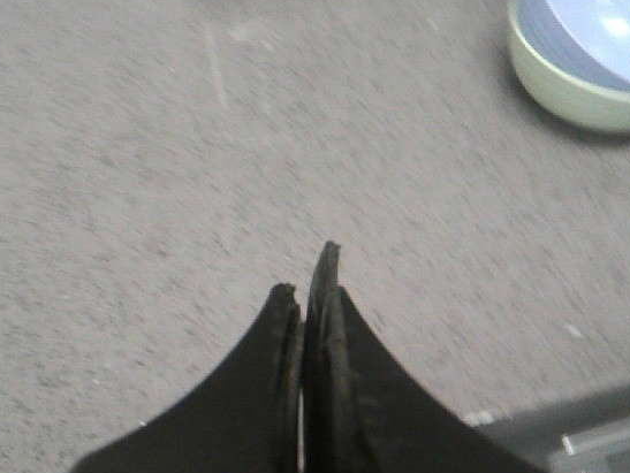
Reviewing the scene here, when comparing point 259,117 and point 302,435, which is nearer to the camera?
point 302,435

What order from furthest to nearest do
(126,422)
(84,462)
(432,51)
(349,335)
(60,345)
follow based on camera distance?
(432,51)
(60,345)
(126,422)
(349,335)
(84,462)

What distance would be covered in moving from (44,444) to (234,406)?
0.241 metres

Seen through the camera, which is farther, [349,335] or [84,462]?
[349,335]

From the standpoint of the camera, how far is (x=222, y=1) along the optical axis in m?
0.457

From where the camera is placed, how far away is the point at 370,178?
0.359 m

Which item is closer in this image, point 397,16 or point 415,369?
point 415,369

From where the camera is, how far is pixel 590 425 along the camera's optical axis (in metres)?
0.279

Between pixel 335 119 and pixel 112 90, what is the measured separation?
162 millimetres

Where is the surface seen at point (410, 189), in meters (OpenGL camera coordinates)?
(0.060, 0.030, -0.355)

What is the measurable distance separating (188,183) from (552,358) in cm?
23.1

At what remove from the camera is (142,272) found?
12.64 inches

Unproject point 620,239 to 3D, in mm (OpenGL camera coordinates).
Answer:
(180, -2, -337)

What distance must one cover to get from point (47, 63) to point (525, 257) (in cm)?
36.0

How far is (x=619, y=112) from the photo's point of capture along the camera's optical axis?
33.7cm

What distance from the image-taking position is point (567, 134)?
381 millimetres

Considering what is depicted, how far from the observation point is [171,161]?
14.37 inches

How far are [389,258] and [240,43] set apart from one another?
218 millimetres

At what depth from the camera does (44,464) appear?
267mm

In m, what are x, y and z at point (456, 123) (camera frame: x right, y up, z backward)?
(0.098, 0.078, -0.386)

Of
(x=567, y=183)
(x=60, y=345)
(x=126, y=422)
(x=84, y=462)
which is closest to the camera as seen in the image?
(x=84, y=462)

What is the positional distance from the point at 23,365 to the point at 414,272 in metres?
0.210

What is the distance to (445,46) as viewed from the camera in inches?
16.93
